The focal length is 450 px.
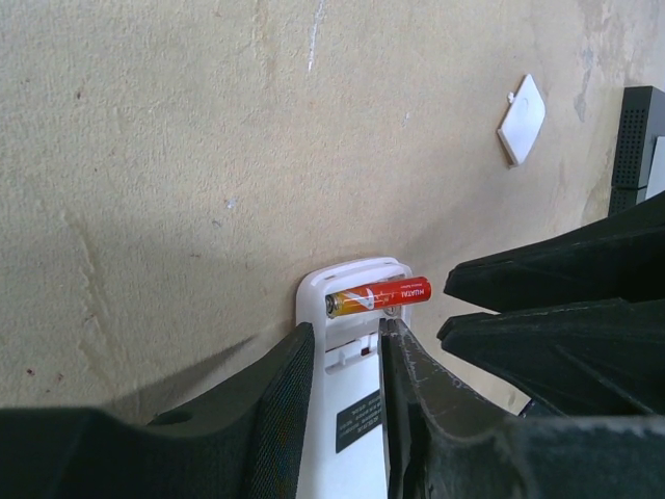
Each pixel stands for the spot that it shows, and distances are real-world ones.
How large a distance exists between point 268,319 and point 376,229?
62mm

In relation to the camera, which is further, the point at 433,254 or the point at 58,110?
the point at 433,254

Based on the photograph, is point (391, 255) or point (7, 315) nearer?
point (7, 315)

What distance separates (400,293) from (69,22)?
0.127 metres

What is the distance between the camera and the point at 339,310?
0.159 metres

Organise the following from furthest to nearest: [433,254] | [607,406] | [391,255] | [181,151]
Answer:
[433,254] → [391,255] → [607,406] → [181,151]

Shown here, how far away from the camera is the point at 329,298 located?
157 millimetres

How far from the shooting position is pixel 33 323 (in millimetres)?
110

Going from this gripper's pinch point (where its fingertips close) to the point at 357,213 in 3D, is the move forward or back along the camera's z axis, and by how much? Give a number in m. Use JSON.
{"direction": "forward", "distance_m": 0.031}

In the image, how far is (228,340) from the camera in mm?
147

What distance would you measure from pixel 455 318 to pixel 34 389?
0.122 m

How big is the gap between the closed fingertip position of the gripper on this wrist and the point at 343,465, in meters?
0.062

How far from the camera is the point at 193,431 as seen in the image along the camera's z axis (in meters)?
0.063

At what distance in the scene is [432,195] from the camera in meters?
0.215

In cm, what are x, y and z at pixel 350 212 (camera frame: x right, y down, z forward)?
(0.8, -1.4, 17.7)

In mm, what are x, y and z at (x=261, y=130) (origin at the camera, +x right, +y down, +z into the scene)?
(-22, -37, 142)

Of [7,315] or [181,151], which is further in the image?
[181,151]

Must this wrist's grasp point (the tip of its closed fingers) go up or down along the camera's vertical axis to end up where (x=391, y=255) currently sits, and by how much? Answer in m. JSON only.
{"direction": "up", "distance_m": 0.023}

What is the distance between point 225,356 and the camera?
0.147 m

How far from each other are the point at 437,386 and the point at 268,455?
0.113 feet

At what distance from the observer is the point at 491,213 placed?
26.1 cm

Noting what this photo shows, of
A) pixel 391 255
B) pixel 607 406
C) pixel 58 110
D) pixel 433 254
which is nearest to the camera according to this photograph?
pixel 58 110

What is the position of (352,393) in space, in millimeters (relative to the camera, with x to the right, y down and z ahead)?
(8, 54, 168)

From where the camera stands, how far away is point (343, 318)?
16.2 centimetres

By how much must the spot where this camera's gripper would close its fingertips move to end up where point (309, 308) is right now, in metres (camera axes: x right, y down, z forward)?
(-0.014, -0.005, 0.007)

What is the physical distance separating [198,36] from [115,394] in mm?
99

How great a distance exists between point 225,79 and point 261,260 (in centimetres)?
5.6
